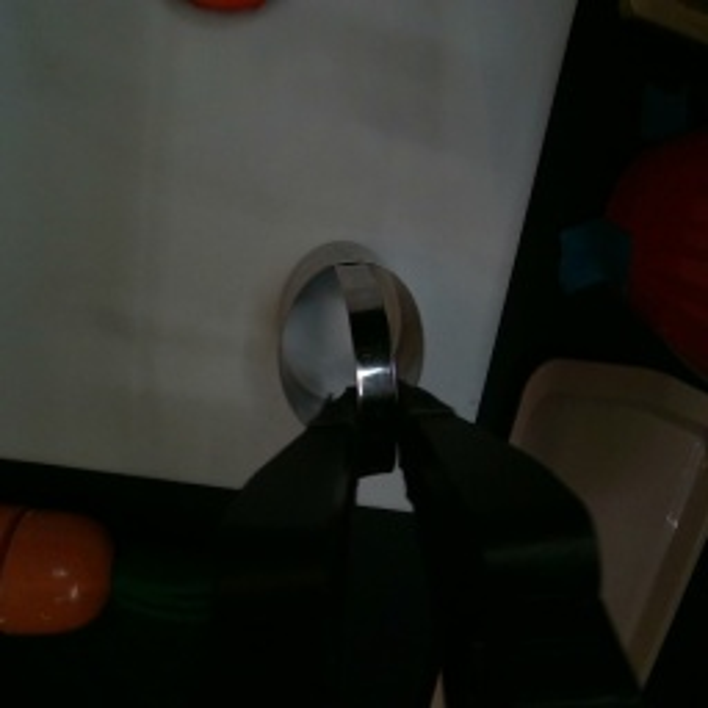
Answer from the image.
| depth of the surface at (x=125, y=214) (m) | 0.17 |
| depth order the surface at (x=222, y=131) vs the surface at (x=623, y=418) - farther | surface at (x=623, y=418) |
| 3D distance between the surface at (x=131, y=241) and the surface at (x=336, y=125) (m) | 0.09 |
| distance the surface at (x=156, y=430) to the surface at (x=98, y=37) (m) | 0.12 |
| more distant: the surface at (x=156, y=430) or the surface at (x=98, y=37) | surface at (x=156, y=430) |
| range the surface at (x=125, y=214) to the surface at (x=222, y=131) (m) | 0.05 |
